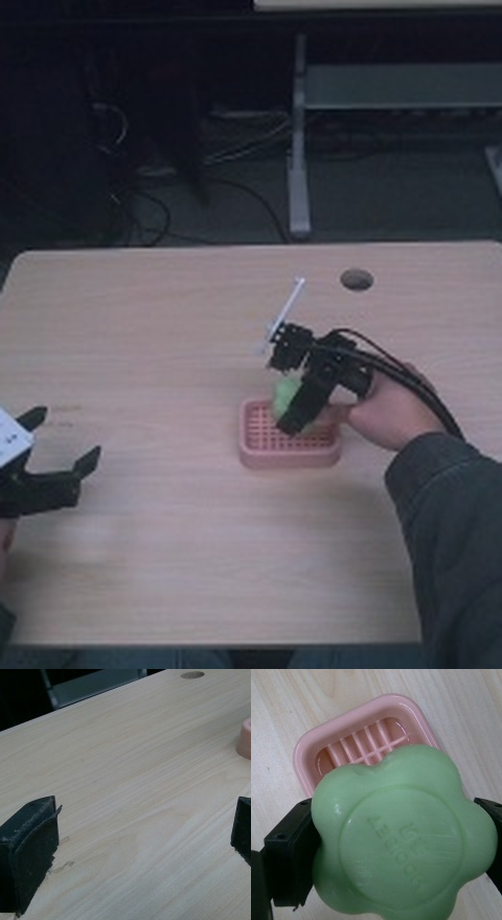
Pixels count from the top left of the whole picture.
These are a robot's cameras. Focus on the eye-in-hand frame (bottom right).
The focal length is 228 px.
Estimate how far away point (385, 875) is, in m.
0.069
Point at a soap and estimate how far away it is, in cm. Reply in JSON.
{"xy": [403, 838], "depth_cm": 6.7}
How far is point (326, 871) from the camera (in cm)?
7.3
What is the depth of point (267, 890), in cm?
5.4
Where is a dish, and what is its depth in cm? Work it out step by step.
Location: (311, 748)
Opposite edges: (294, 765), (424, 716)
Size in pixels = sqrt((424 - 294)^2 + (765 - 716)^2) = 139 px
Physical size ≈ 8.3 cm
Distance = focal length * physical size / size in pixels = 228 * 8.3 / 139 = 13.6 cm
